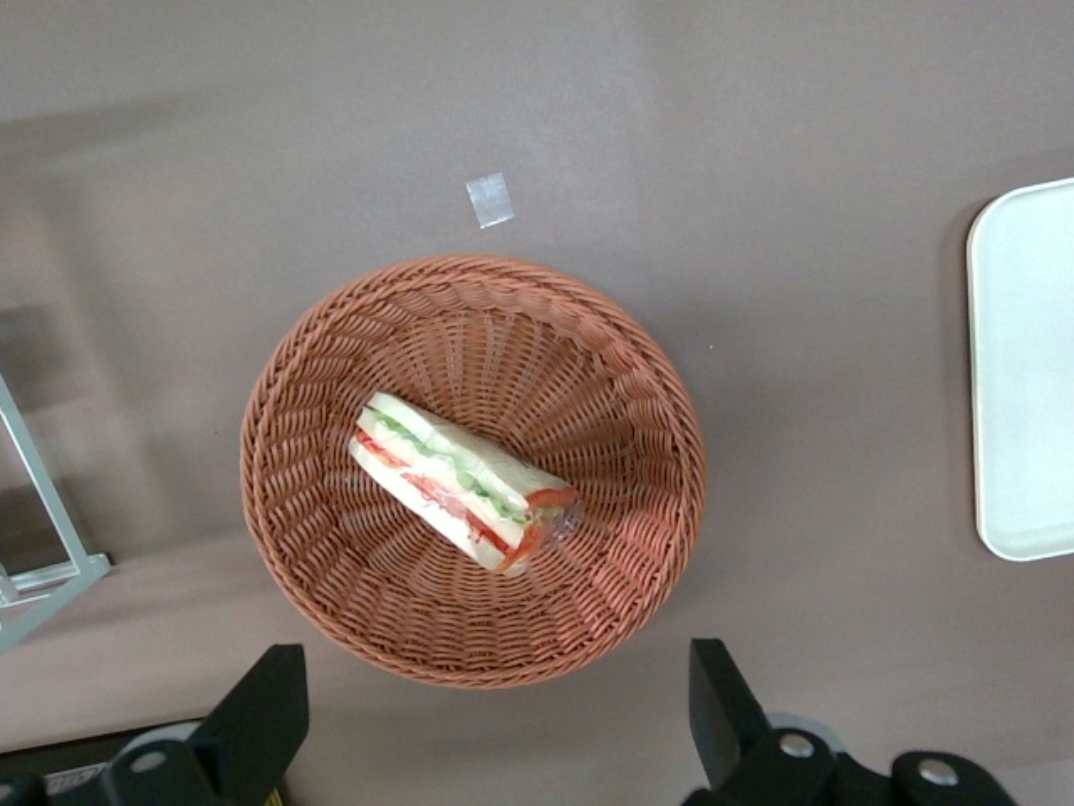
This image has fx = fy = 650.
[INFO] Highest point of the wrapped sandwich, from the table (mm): 128
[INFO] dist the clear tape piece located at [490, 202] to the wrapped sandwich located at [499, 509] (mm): 201
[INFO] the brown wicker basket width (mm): 292
